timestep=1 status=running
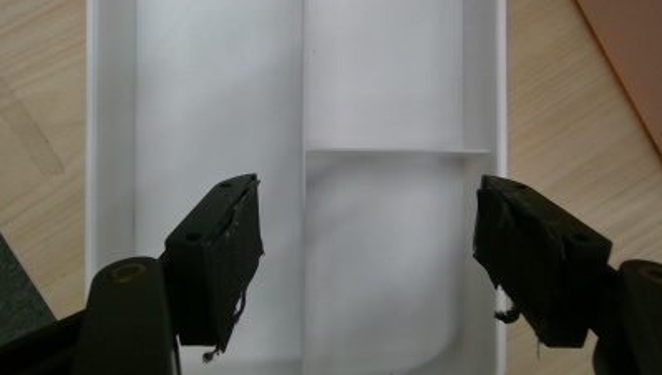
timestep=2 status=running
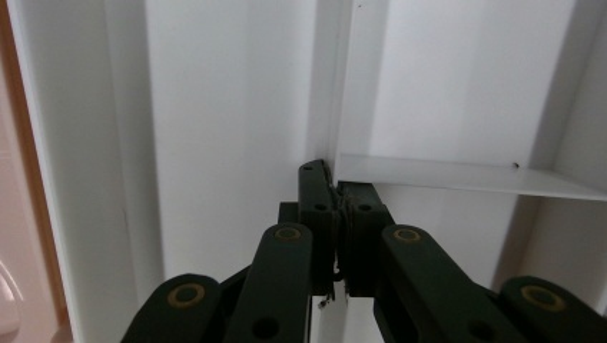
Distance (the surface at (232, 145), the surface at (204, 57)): 0.040 m.
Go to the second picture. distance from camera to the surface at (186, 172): 0.137 m.
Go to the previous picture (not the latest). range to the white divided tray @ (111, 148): 0.143 m.
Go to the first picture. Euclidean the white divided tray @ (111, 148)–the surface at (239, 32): 0.074 m.
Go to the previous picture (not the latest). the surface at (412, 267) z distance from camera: 0.168 m.
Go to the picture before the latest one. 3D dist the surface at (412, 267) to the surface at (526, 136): 0.084 m.
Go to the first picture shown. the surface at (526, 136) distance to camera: 0.171 m.
